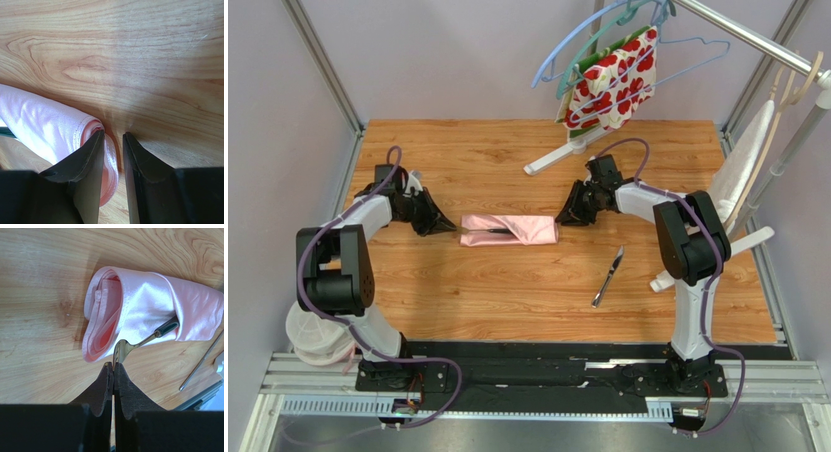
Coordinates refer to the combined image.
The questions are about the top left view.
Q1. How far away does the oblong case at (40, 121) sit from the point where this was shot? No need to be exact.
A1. approximately 19 cm

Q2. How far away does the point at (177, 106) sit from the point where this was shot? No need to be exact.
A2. approximately 11 cm

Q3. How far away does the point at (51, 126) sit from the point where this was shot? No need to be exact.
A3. approximately 18 cm

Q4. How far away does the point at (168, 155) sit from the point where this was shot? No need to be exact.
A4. approximately 13 cm

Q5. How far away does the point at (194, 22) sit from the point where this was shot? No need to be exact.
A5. approximately 9 cm

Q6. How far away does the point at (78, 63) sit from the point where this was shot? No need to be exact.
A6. approximately 15 cm

